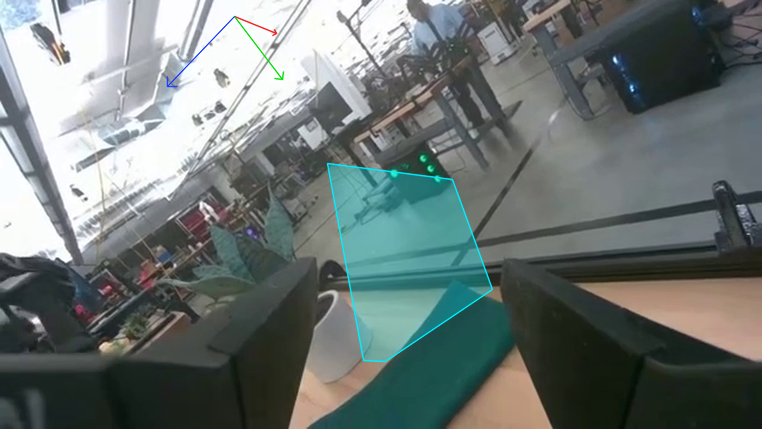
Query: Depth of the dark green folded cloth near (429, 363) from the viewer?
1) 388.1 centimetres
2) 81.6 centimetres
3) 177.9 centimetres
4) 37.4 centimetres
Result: 4)
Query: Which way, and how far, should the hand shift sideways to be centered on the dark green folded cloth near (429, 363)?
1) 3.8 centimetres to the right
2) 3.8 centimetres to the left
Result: 1)
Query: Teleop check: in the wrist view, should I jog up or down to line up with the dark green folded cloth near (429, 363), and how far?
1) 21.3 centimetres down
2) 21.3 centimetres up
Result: 1)
